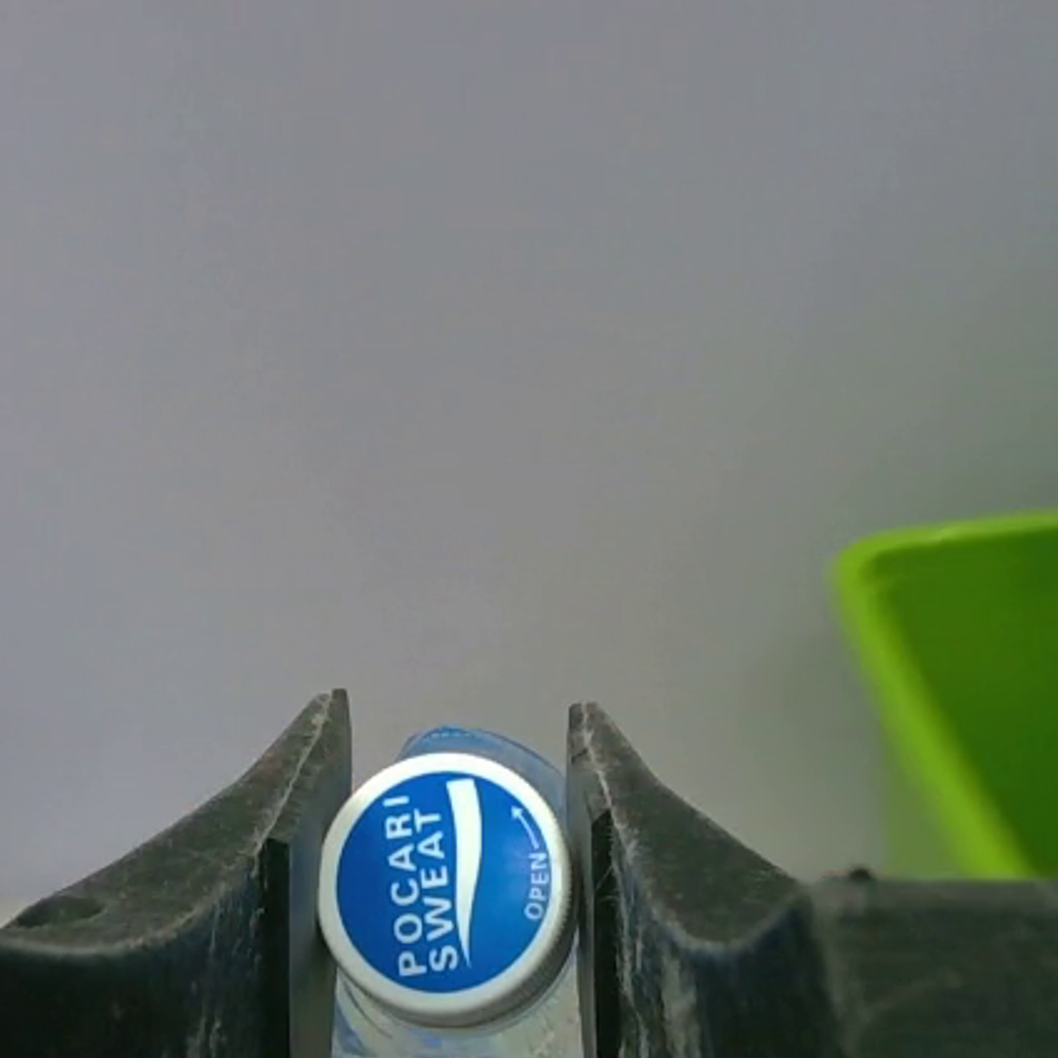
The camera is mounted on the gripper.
will need to grip the blue label near [442, 887], how wide is it Approx. 2.4 centimetres
Depth estimate for the blue label near [442, 887], please. Approx. 10.9 centimetres
